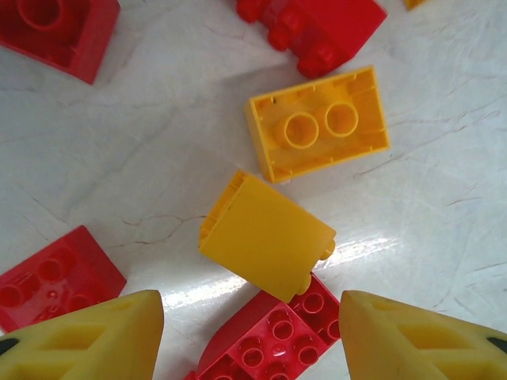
Is the arm lined up on the upturned yellow lego near (317, 131), give or take 1.2 inches?
(a) Yes
(b) No
(b)
Is the arm lined up on the red lego near (277, 336), give or take 2 inches?
(a) Yes
(b) No
(a)
Along the gripper's forward direction, how far do the fingertips have left to the upturned yellow lego near (317, 131)?
(a) 3.9 inches
(b) 2.6 inches
(c) 1.7 inches
(d) 5.9 inches
(c)
